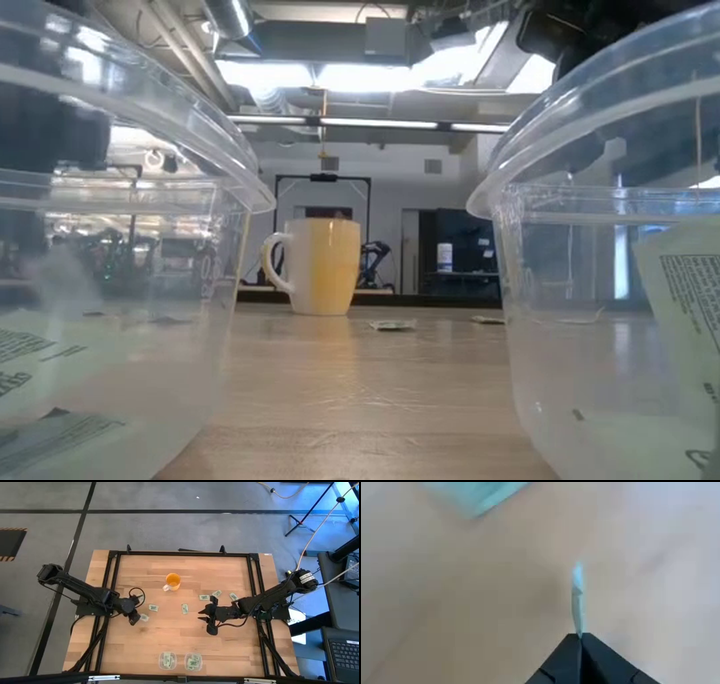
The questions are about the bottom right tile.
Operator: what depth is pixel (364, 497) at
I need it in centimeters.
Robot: Roughly 12.1 cm from the viewpoint.
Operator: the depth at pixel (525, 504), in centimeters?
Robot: 15.8 cm.
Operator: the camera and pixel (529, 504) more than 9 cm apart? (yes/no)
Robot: Yes
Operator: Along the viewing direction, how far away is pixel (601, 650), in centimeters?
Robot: That's 8.7 cm.
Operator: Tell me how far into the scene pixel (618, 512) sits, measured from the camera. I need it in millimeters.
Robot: Depth: 191 mm.
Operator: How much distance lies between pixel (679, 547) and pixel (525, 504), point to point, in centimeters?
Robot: About 13.1 cm, straight-line.
